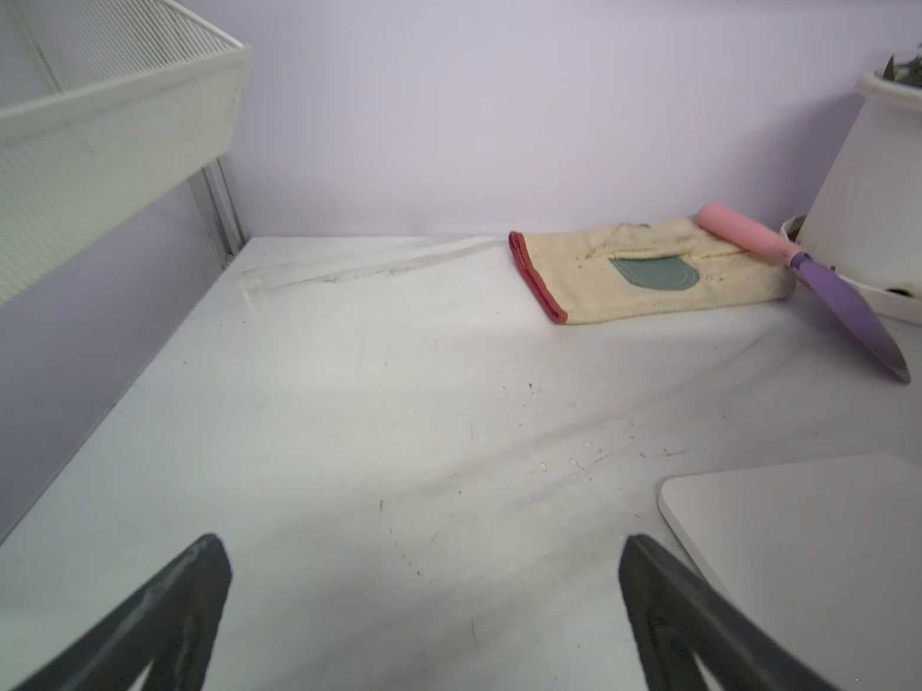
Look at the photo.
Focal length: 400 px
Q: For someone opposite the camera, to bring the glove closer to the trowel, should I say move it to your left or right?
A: left
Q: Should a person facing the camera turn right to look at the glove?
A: no
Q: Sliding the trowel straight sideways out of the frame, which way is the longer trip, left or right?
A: left
